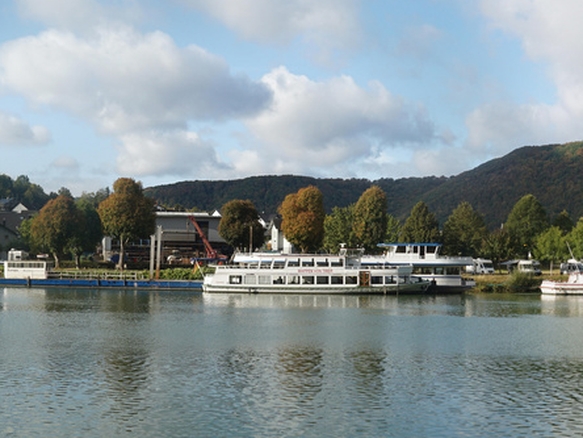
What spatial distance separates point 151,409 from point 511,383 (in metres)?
13.6

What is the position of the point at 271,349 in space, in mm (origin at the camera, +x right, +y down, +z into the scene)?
(-1026, 5922, 42448)

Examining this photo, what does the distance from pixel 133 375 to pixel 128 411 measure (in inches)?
265

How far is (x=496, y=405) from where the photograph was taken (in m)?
29.4

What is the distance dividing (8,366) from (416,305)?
4433cm

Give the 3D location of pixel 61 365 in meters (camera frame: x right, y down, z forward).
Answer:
(-9.01, 5.70, 35.56)

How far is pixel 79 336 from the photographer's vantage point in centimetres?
4612

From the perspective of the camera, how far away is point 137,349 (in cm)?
4095

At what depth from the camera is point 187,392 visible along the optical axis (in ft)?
98.6

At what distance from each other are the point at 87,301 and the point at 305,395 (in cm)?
4441

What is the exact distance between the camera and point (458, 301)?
79.7 metres

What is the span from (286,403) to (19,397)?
8.26 m

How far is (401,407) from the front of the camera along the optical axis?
2880 cm

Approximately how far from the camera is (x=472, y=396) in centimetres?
3090

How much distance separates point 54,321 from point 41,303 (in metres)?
15.9

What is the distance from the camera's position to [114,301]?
72108mm

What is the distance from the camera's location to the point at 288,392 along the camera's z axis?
3078 centimetres

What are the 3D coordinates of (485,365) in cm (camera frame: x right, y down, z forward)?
(763, 588, 3853)
